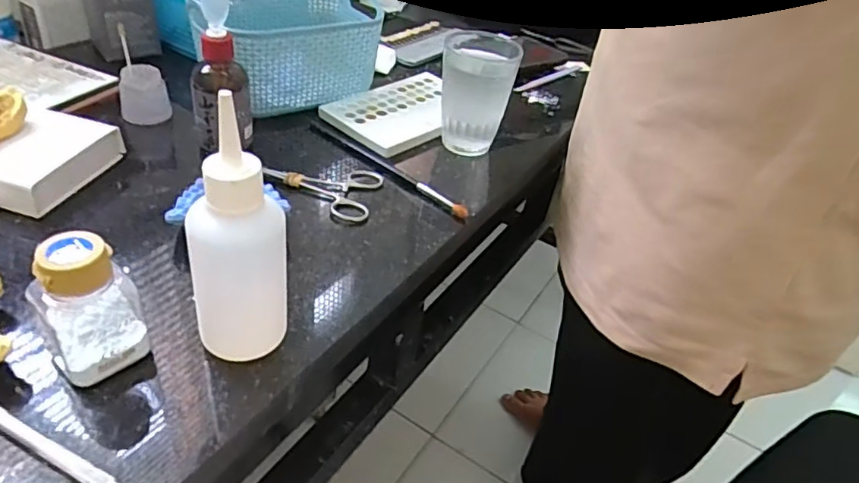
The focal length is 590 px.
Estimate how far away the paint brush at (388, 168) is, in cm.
49.9
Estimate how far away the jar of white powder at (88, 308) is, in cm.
29.8
